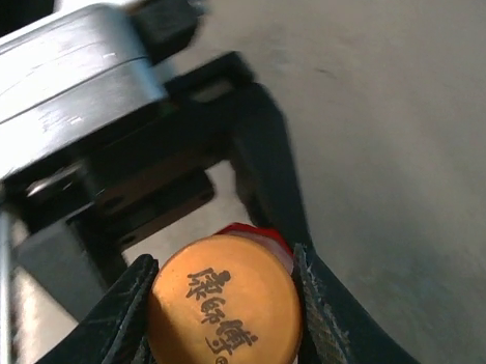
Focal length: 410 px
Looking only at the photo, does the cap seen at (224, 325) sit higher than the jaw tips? No
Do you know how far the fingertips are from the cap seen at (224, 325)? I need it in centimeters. Approx. 2.2 centimeters
